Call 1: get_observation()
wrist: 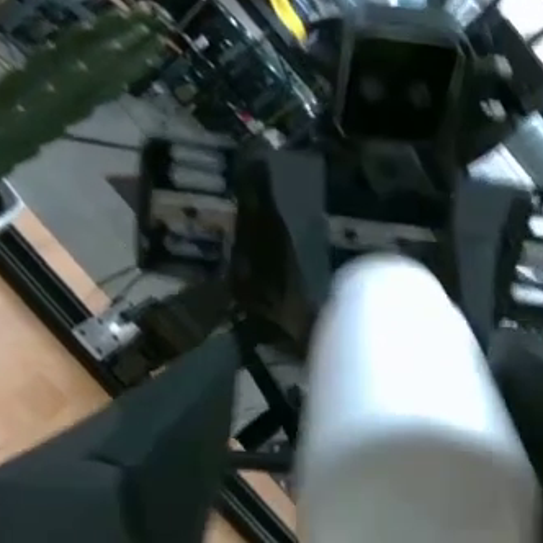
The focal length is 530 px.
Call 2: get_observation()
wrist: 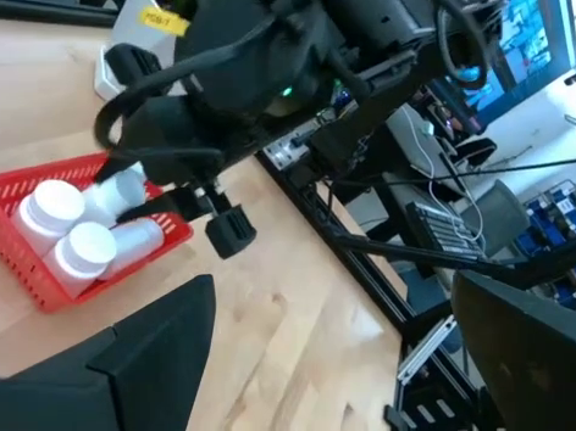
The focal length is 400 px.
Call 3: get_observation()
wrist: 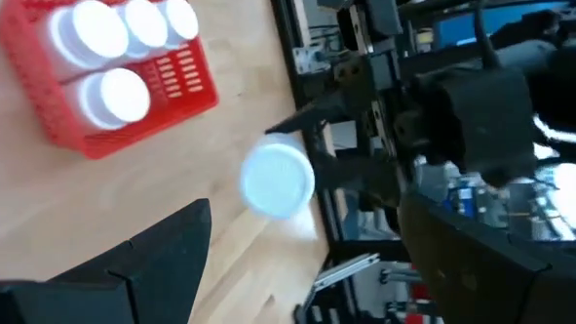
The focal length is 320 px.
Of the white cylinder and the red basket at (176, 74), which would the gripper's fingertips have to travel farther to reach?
The red basket
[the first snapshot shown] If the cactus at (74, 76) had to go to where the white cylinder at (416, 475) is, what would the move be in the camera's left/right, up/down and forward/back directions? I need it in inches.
Right 8.4 in, then down 7.1 in, then back 13.9 in
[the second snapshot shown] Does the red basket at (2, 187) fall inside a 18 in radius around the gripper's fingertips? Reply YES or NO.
YES
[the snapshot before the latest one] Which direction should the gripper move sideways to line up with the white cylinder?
Left
